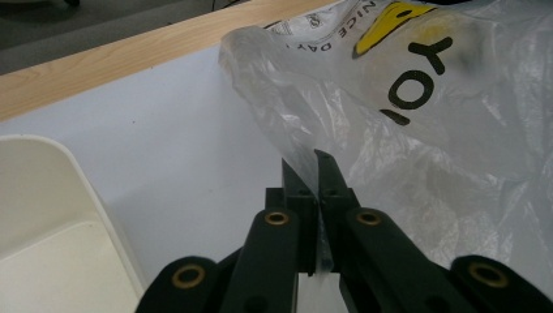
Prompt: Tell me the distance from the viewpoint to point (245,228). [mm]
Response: 227mm

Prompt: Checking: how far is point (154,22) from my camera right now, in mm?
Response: 1327mm

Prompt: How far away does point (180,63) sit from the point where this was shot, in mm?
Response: 326mm

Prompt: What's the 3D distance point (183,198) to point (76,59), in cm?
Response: 24.9cm

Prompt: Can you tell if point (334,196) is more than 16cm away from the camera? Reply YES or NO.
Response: NO

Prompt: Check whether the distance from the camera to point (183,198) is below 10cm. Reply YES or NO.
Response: NO

